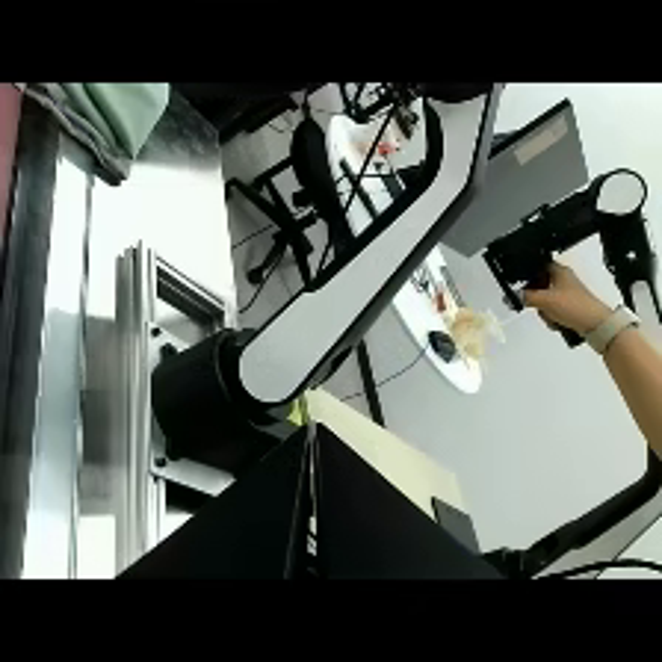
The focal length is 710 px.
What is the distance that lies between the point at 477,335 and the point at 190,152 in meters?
1.146

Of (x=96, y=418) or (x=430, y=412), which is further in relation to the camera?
(x=430, y=412)

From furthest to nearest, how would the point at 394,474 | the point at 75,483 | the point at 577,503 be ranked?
the point at 577,503, the point at 394,474, the point at 75,483

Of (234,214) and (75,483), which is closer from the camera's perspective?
(75,483)

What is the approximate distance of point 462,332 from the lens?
188.2cm

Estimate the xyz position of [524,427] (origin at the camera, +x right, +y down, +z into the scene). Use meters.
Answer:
(0.853, 0.338, 2.806)

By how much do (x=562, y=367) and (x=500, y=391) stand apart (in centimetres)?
26.1

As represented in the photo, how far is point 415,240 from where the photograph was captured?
1.732 ft

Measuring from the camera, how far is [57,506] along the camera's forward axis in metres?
0.496

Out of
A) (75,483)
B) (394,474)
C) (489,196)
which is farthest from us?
(489,196)

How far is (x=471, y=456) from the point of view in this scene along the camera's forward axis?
2886 millimetres

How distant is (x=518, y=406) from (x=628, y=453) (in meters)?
0.441

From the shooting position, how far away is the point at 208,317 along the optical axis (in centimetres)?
79.3

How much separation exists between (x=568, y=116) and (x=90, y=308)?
1053 millimetres

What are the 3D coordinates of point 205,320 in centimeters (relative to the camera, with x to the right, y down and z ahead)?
(-11.6, -2.4, 79.1)

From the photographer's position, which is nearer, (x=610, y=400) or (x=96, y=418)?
(x=96, y=418)

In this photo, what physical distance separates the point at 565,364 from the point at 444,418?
536mm

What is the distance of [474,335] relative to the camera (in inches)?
74.00

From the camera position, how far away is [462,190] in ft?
1.718

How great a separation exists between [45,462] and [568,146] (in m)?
1.301

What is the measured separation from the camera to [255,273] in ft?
8.736

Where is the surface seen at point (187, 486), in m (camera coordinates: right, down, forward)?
(-0.103, 0.122, 0.601)

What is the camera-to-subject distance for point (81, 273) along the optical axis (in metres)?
0.625
